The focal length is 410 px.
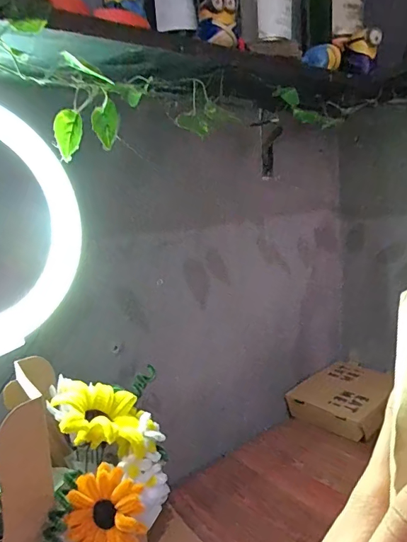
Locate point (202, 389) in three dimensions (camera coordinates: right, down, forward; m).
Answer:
(-0.002, 0.192, 0.655)

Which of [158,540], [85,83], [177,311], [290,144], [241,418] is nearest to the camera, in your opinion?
[85,83]

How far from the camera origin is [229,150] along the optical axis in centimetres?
67.2

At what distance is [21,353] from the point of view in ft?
1.438

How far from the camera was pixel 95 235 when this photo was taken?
506 mm

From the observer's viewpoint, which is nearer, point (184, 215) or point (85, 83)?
point (85, 83)

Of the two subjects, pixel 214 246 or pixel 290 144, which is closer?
pixel 214 246

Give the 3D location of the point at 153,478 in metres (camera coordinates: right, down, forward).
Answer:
(-0.050, 0.209, 0.395)

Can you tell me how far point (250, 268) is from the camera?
723 millimetres

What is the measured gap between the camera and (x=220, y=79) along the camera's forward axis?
0.514 metres

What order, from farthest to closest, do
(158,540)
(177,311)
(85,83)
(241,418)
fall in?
(241,418)
(177,311)
(158,540)
(85,83)

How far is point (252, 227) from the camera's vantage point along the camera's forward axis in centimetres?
72.9

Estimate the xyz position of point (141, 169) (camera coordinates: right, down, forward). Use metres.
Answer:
(-0.084, -0.135, 0.567)

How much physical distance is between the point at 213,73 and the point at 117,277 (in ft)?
0.869

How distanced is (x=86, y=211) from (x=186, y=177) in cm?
18.3

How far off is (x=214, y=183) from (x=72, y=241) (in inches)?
10.65

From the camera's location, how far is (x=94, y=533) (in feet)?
1.092

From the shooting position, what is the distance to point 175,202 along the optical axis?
2.021 ft

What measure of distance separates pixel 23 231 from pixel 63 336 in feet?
0.499

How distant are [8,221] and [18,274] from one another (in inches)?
3.73

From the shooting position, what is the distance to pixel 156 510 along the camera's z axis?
0.401 meters

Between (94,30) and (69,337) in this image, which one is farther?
(69,337)

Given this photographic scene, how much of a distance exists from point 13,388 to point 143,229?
274 mm
